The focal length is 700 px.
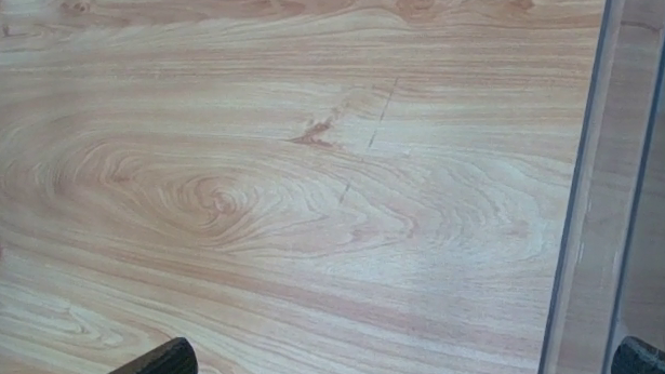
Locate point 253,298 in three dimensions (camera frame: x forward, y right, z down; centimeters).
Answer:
(34.9, -3.8, 5.6)

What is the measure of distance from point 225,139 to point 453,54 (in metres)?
0.13

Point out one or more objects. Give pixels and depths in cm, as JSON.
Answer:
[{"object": "bin wall", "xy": [588, 279], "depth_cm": 25.4}]

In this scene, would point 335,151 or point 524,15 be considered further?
point 335,151

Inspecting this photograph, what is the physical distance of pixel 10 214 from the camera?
0.47 m

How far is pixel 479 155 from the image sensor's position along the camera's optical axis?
11.23 inches

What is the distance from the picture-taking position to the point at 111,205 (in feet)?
1.36

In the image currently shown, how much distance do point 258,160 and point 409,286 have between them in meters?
0.10

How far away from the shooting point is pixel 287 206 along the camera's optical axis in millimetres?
341

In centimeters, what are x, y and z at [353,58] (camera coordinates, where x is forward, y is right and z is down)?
(32.6, 1.1, -5.7)

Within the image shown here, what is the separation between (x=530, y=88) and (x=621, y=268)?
80 millimetres

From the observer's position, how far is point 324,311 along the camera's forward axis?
323mm

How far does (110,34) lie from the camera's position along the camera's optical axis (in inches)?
16.73

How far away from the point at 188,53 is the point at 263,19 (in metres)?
0.05

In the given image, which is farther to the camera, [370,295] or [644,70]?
[370,295]

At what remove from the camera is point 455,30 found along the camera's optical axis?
0.30 m

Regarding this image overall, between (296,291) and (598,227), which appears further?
(296,291)

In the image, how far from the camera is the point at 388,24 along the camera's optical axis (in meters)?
0.32
